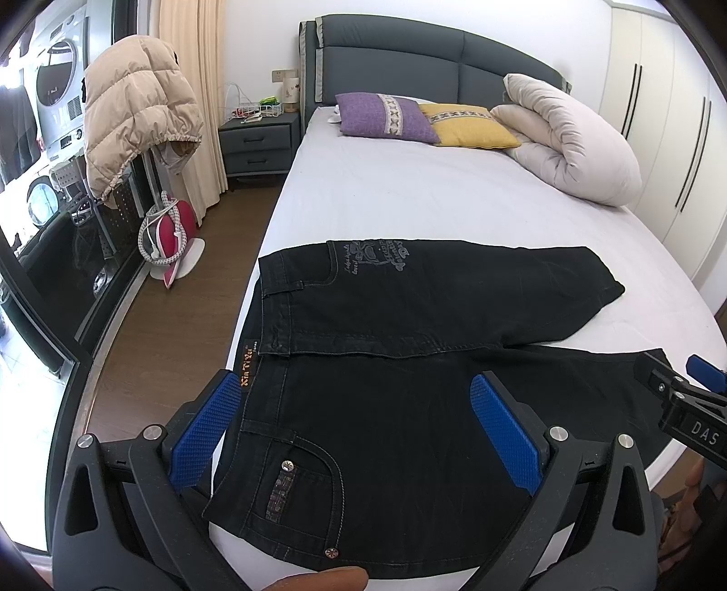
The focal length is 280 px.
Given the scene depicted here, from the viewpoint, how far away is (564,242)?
65.1cm

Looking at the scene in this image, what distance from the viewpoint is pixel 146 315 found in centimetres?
115.4

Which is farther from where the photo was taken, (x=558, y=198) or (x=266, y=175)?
(x=266, y=175)

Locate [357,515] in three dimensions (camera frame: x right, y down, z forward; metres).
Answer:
(-0.001, 0.212, 0.213)

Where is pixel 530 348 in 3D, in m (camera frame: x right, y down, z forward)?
(0.271, 0.081, 0.380)

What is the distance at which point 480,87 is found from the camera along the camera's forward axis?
5.036ft

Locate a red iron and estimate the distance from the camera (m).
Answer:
[168, 237], 1.217 m

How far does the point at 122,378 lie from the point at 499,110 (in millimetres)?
2332

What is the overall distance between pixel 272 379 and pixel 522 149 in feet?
4.655

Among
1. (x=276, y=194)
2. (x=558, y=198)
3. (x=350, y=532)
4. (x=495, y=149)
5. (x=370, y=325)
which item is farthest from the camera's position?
(x=276, y=194)

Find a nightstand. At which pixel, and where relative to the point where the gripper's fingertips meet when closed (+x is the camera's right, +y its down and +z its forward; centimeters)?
(259, 146), offset (-68.2, -107.4, 152.9)

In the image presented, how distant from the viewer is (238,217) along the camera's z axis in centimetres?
170.5

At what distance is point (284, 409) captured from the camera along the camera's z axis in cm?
29.0

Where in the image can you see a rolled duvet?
(573, 146)

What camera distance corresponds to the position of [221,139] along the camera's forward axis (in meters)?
1.577

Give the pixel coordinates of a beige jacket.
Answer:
(132,109)

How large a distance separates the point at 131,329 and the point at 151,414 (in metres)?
0.514

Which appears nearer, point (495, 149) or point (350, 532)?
point (350, 532)

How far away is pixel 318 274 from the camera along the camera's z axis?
440 mm

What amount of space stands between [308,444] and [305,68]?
215.1cm

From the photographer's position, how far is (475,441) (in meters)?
0.276

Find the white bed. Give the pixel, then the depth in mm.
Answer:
[409, 196], 717 mm
